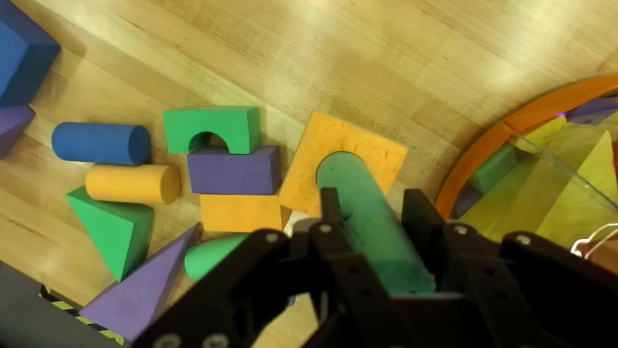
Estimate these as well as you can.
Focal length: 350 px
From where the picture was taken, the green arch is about 30 cm away.
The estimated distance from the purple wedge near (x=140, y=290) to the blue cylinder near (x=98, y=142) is 15 cm.
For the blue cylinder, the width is 4 cm.
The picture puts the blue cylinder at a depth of 32 cm.
